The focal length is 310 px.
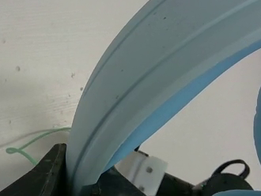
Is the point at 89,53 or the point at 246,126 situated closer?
the point at 89,53

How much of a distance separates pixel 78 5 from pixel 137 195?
480 millimetres

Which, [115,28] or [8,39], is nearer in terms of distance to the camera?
[8,39]

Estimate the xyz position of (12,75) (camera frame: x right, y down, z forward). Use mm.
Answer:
(-178, -35, 448)

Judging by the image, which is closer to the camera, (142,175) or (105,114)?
(105,114)

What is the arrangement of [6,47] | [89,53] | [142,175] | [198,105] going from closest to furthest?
[142,175] → [6,47] → [89,53] → [198,105]

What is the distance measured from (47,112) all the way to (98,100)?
0.396m

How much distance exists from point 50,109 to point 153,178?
0.237 metres

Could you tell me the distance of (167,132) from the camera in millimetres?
581

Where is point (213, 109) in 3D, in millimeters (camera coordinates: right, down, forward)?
(165, 23, 649)

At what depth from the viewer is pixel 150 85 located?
0.081 meters

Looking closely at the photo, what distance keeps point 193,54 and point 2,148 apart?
0.414 meters

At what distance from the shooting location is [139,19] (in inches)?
3.68

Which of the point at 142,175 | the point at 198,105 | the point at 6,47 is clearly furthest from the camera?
the point at 198,105

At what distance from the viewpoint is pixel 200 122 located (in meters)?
0.626

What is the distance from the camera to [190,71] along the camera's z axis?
0.077 meters

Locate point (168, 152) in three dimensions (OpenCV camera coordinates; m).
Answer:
(0.067, 0.100, 0.578)

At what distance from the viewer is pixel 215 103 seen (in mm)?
652

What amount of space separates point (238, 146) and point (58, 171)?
24.71 inches

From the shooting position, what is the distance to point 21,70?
455 millimetres

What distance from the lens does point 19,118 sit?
44.5 cm

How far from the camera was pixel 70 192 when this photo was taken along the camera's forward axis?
0.105 metres
